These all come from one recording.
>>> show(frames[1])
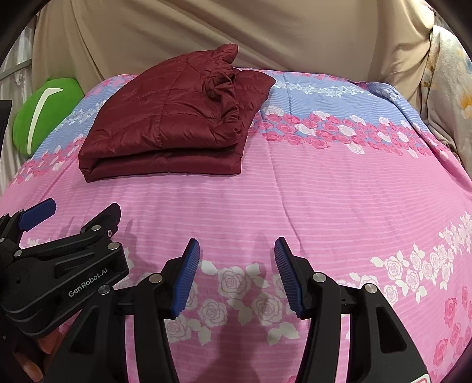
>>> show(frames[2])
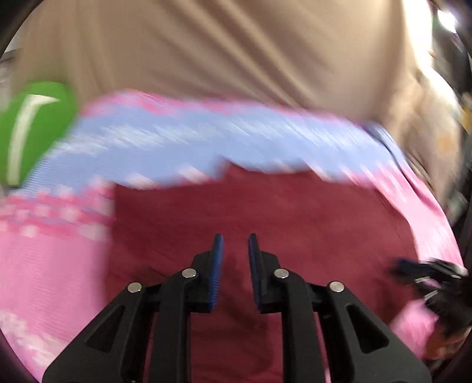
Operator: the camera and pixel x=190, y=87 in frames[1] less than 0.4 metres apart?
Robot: yes
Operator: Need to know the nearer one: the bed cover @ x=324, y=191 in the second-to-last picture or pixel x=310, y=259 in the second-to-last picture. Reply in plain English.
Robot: The closer one is pixel x=310, y=259 in the second-to-last picture.
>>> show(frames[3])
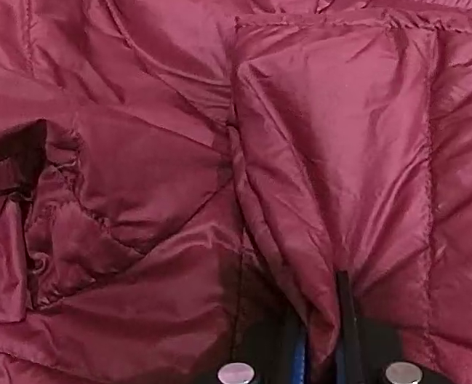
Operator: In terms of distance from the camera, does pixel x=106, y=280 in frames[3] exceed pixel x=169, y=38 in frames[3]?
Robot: no
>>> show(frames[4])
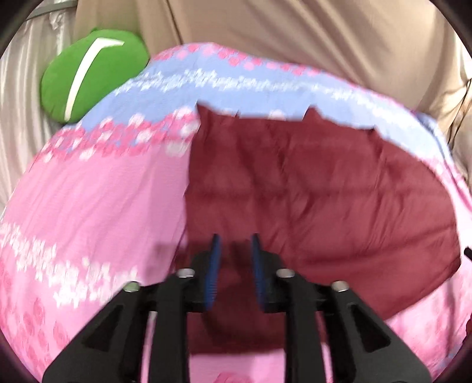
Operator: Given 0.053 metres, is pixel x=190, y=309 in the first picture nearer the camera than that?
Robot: no
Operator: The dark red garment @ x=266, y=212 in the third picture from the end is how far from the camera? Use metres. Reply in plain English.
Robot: Close to 0.232 metres.
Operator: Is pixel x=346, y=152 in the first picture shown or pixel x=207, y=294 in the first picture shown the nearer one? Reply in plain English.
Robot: The nearer one is pixel x=207, y=294 in the first picture shown.
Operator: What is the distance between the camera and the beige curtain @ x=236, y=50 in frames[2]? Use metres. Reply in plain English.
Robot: It's roughly 0.365 metres from the lens.
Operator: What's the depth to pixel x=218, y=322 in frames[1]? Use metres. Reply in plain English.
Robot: Somewhere near 0.103 metres.
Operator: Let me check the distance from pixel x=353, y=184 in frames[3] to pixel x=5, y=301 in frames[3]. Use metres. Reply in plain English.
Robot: Around 0.100 metres.
